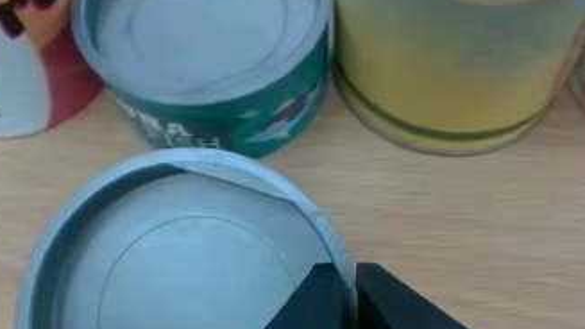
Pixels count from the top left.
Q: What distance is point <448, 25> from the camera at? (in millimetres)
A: Around 107 mm.
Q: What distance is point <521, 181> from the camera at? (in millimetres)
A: Around 155 mm.
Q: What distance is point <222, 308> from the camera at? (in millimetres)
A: Around 107 mm.
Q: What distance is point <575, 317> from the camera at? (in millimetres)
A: Around 140 mm.
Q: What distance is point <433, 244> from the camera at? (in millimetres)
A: Around 149 mm.
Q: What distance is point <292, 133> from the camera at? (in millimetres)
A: Around 154 mm.
